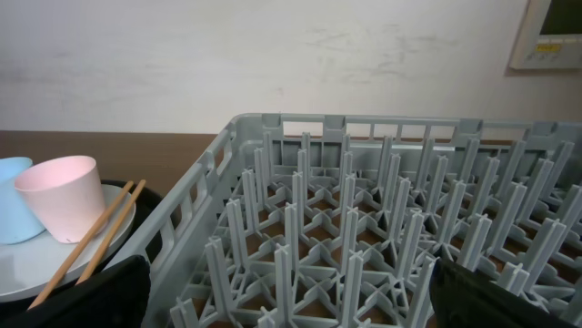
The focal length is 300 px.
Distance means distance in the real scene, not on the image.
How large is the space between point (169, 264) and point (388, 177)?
10.38 inches

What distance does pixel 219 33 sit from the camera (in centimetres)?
55.4

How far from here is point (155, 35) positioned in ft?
1.865

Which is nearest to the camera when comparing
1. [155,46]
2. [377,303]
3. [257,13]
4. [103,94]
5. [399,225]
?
[377,303]

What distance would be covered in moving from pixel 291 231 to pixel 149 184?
305mm

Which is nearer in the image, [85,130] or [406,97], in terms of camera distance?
[406,97]

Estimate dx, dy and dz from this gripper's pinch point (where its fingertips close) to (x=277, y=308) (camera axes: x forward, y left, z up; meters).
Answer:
(0.145, 0.008, -0.084)

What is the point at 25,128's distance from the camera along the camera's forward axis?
70.4cm

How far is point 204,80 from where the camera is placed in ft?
1.969

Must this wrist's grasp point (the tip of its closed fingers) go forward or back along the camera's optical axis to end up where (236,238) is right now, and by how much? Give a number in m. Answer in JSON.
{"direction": "forward", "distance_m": 0.186}

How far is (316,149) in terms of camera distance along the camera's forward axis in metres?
0.466

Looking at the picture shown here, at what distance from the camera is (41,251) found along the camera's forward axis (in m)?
0.336

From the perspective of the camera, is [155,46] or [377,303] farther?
[155,46]

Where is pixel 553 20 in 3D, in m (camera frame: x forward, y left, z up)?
(0.472, -0.426, 0.229)

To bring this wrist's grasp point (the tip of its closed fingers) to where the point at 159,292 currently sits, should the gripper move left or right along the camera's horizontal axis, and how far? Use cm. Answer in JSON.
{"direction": "left", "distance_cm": 10.2}

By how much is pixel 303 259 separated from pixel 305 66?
38.8 centimetres

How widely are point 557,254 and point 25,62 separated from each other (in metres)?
0.950

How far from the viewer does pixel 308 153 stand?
0.422 metres

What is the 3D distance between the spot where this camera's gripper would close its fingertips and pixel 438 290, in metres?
0.047

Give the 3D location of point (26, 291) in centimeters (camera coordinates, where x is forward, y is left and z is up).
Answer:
(28.7, 25.7, -12.5)

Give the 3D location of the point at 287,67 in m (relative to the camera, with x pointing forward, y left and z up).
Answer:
(0.570, 0.001, 0.184)

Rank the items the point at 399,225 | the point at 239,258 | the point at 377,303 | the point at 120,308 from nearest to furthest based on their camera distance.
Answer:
the point at 120,308 < the point at 377,303 < the point at 239,258 < the point at 399,225

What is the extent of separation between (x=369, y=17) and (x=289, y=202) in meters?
0.357

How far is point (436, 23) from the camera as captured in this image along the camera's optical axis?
506mm

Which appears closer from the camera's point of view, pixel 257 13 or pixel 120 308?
pixel 120 308

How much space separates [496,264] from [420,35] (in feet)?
1.294

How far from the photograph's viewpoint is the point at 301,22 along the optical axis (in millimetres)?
530
